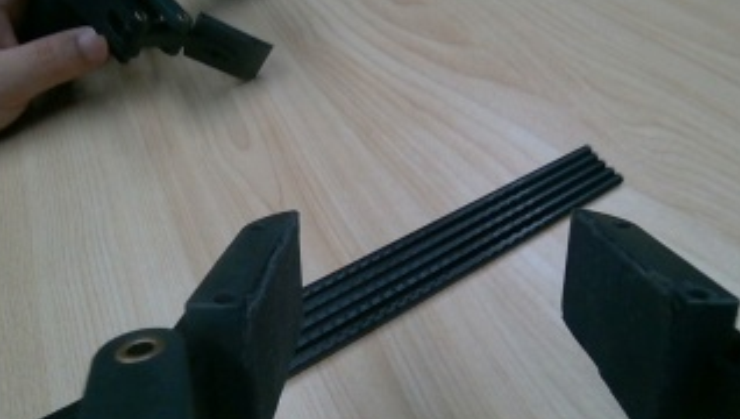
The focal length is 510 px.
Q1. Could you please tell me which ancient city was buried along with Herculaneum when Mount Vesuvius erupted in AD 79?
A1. Pompeii was buried in that eruption.

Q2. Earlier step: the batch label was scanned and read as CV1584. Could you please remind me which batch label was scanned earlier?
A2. The batch label scanned earlier was CV1584.

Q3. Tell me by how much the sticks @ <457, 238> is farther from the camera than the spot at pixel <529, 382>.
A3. 3.3 centimeters.

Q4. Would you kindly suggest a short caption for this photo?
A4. Gripper reaching towards thin black rods

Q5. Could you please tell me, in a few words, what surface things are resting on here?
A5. A light wood-grain surface

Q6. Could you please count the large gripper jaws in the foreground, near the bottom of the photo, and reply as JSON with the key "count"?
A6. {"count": 2}

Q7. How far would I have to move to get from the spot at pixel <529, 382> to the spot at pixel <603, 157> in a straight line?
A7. 10.3 centimeters.

